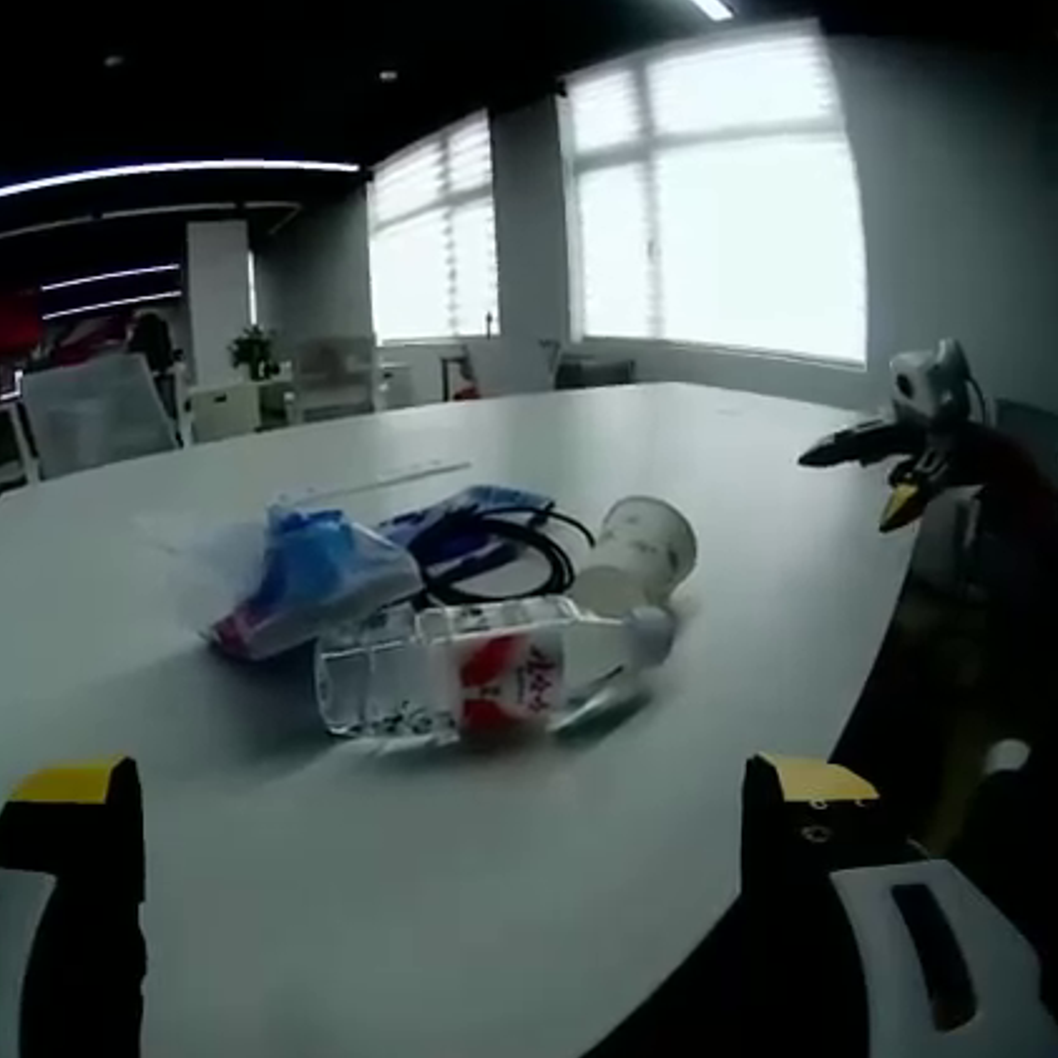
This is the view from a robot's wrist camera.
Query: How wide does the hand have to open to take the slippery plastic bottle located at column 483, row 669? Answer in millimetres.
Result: ~60 millimetres
